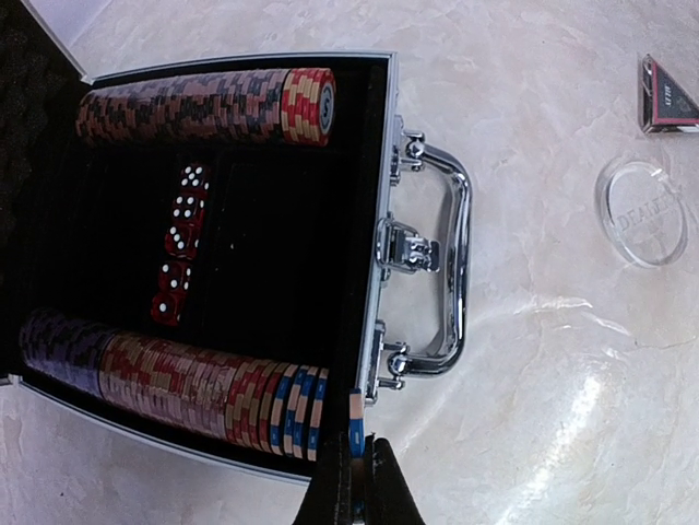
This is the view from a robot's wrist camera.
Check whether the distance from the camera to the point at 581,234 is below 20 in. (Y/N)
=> Y
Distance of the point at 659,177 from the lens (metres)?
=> 0.175 m
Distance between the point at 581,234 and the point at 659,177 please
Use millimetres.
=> 72 mm
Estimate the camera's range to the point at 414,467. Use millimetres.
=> 166 mm
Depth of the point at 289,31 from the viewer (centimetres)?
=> 22.5 cm
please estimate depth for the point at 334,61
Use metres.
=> 0.177 m
